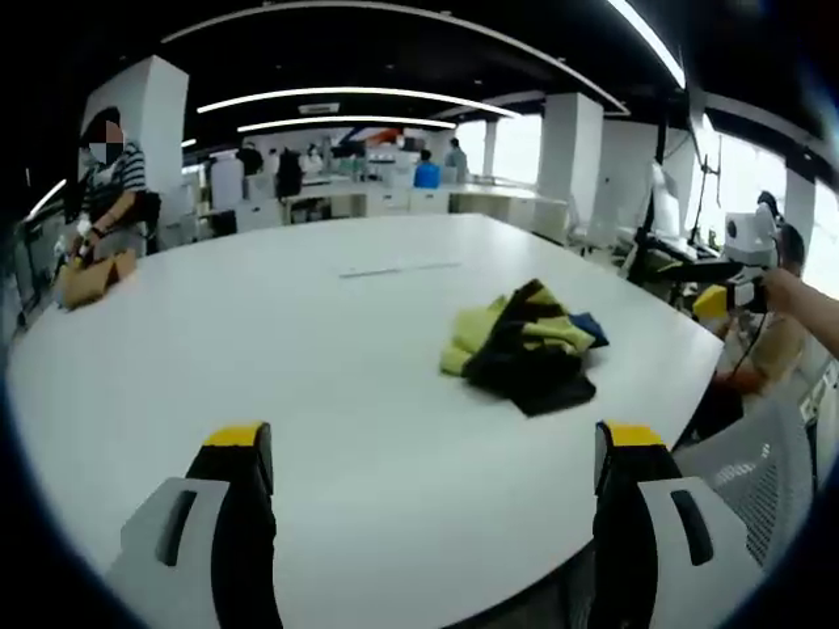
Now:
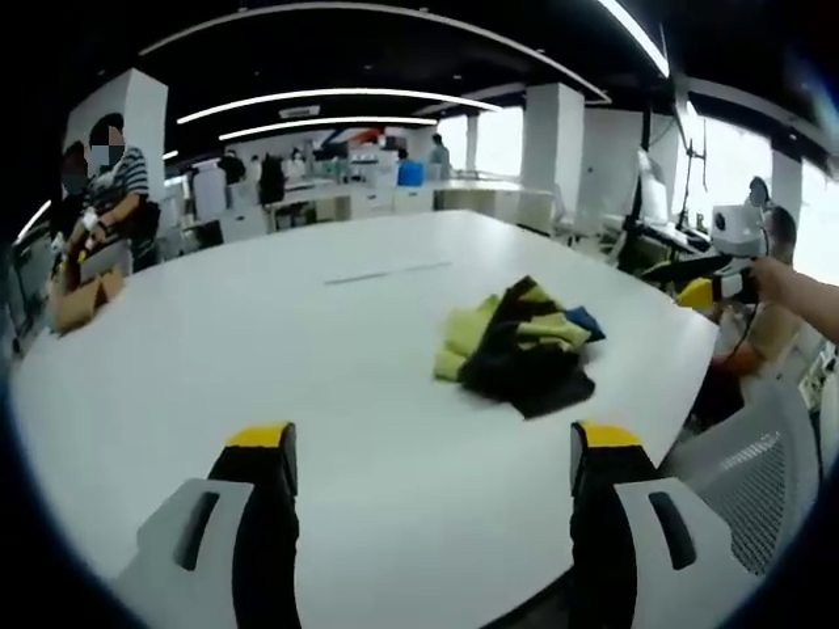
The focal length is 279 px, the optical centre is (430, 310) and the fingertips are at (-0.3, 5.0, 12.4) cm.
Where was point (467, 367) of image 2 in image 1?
[472, 364]
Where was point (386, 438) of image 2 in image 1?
[388, 428]
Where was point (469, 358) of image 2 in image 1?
[475, 354]
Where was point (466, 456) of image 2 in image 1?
[466, 450]
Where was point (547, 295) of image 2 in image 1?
[553, 298]
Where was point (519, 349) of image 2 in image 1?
[524, 348]
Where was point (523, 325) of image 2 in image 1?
[529, 326]
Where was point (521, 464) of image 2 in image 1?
[520, 461]
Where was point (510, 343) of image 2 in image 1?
[516, 343]
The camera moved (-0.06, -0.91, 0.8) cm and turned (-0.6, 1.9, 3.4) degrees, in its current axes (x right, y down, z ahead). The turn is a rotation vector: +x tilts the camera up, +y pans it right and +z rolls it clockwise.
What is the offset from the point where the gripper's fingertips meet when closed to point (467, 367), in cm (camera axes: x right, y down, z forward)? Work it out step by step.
Match in image 1: (472, 364)
Lens distortion: small
With the camera's turn undone = (472, 364) rotated by (0.6, -1.9, -3.4) degrees = (466, 358)
Parallax in y = 358 - 367 = -9 px, too small to triangulate
Estimated depth ≈ 30.9 cm
Right of the camera ≈ 4.1 cm
Down from the camera ≈ 6.5 cm
Offset = (right, down, depth) - fingertips = (4.1, 6.5, 30.9) - (-0.3, 5.0, 12.4) = (4.4, 1.5, 18.5) cm
Between the fingers? no
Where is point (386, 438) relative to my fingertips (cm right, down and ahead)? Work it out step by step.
Match in image 1: (388, 428)
Lens distortion: too large to triangulate
Estimated depth ≈ 25.0 cm
Right of the camera ≈ -4.4 cm
Down from the camera ≈ 12.5 cm
Offset = (right, down, depth) - fingertips = (-4.4, 12.5, 25.0) - (-0.3, 5.0, 12.4) = (-4.1, 7.5, 12.6) cm
Between the fingers? no
